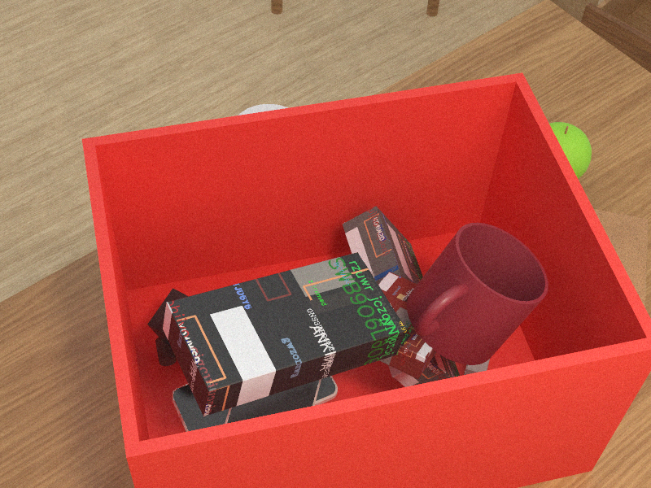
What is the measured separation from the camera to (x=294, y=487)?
78.7 centimetres

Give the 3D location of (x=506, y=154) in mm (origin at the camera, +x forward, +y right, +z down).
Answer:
(968, 175, -86)

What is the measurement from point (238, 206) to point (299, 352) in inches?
9.28

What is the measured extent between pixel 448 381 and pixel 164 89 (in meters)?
1.671

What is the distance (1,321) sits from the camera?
3.268 feet

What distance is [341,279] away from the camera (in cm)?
82.1

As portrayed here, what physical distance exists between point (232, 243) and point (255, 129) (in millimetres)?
161

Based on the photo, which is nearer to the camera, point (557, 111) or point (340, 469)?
point (340, 469)

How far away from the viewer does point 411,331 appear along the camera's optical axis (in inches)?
33.38

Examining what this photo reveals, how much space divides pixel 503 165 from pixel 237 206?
26.3cm

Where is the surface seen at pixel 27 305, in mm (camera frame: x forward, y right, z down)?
(1009, -300, 62)

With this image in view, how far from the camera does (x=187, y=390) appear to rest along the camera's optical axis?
37.19 inches

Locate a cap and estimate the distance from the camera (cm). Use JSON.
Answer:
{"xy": [164, 353], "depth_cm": 95.9}

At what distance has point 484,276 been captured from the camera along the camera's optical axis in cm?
88.3

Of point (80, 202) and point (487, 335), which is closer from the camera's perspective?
point (487, 335)

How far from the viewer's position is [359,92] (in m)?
2.284

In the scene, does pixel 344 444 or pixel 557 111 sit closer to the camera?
pixel 344 444

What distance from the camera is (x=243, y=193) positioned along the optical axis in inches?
37.16

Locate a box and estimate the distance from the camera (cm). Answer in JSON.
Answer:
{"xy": [281, 332], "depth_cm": 77.3}
